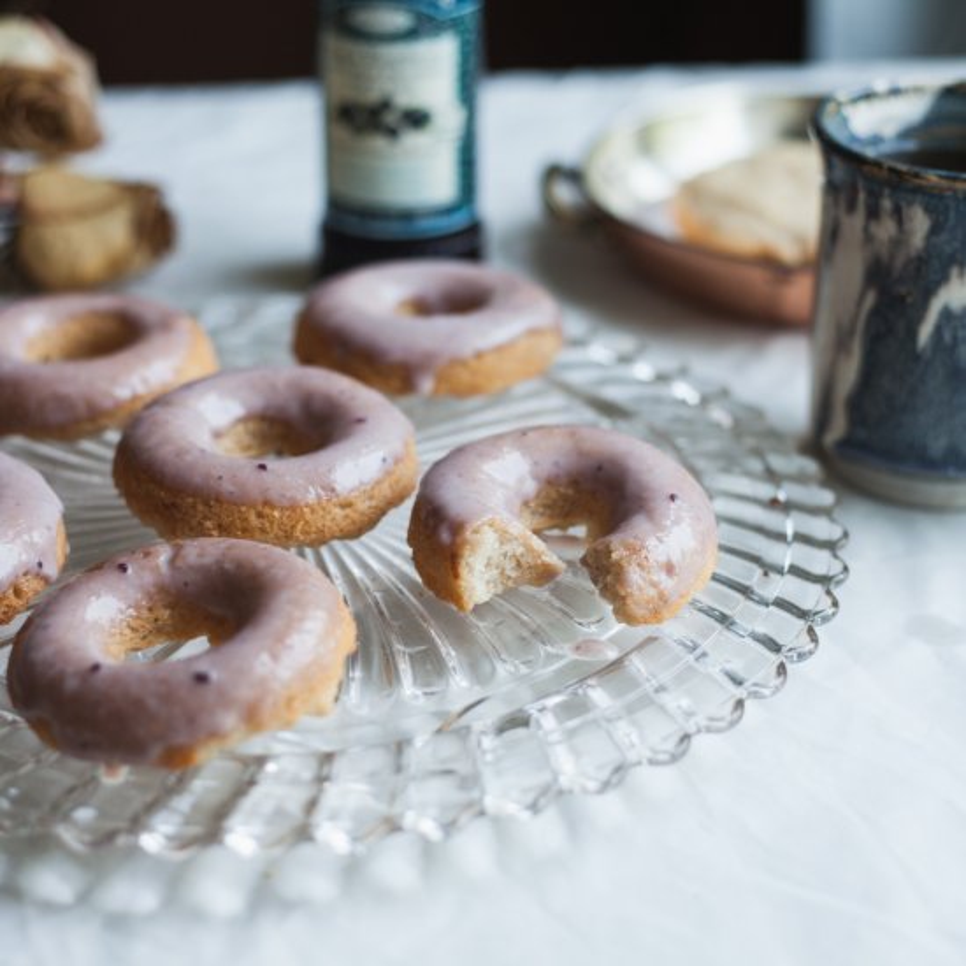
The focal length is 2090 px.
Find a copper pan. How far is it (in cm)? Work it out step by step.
Location: (656, 176)
Edge pixels: (613, 127), (810, 317)
Span in pixels = √((810 - 613)² + (317 - 127)²) = 274 px
Real span ≈ 10.2 cm
Depth = focal length × real span / span in pixels = 2090 × 10.2 / 274 = 77.8 cm
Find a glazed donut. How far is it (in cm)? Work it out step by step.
Location: (194, 691)
Edge pixels: (11, 687), (348, 617)
Span in pixels = √((348 - 11)² + (687 - 617)²) = 344 px
Real span ≈ 8.3 cm
Depth = focal length × real span / span in pixels = 2090 × 8.3 / 344 = 50.4 cm
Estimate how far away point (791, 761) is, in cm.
52.1
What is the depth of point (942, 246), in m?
0.57
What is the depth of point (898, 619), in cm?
56.9
